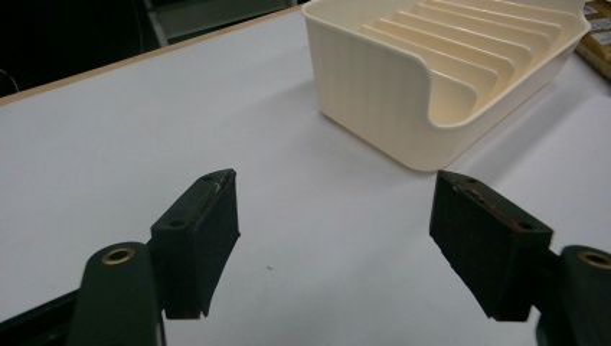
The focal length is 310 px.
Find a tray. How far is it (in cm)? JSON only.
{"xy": [395, 90], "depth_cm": 19.8}
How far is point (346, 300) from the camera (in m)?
0.169
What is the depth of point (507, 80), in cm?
23.1
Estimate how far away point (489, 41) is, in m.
0.257
